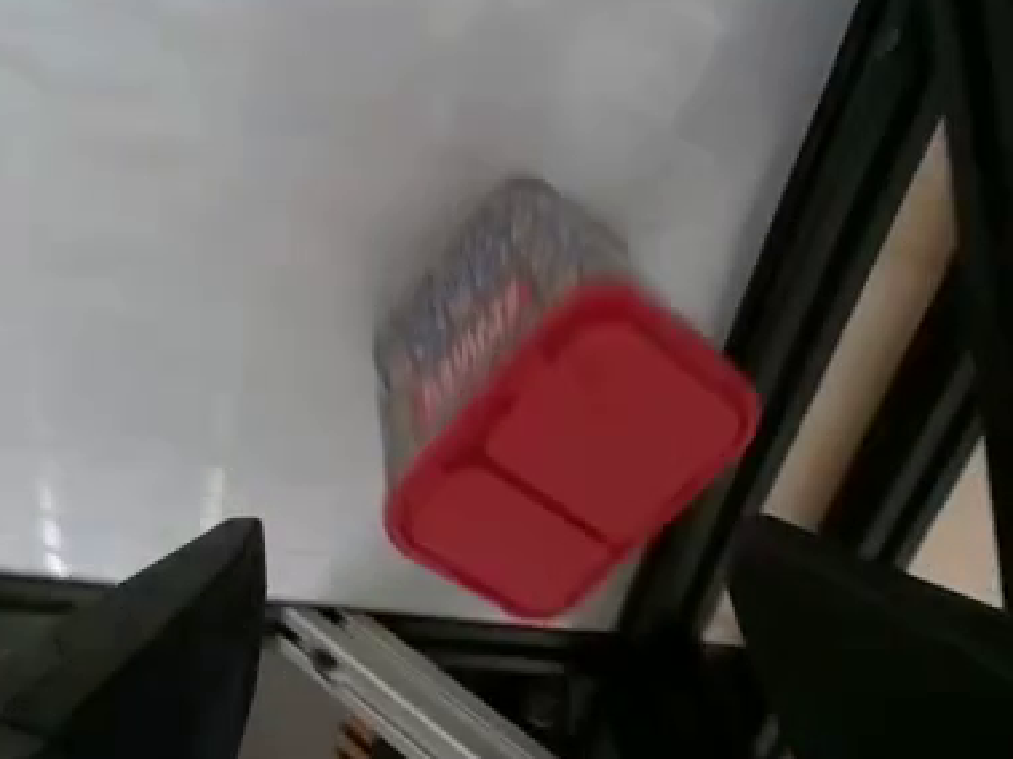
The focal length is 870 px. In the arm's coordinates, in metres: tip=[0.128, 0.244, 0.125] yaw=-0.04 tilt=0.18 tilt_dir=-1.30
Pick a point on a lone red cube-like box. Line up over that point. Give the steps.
Lone red cube-like box: pixel (562, 444)
Going straight down, the gripper lands at: (472, 373)
Offset right in the picture: about 0.016 m
Offset up in the picture: about -0.012 m
Picture right, in the arm's axes = (cos(yaw), sin(yaw)) = (cos(-0.04), sin(-0.04)) = (0.999, -0.040)
Picture up, in the arm's axes = (-sin(yaw), cos(yaw)) = (0.040, 0.999)
Move = offset right * picture right + offset up * picture up = 0.016 * (0.999, -0.040) + (-0.012) * (0.040, 0.999) = (0.016, -0.013) m
Target = tip + move = (0.128, 0.244) + (0.016, -0.013) = (0.144, 0.231) m
Distance to move = sqrt(0.016^2 + (-0.013)^2) = 0.021 m
Lined up before moving (within 0.02 m)? 0.021 >= 0.02, so no
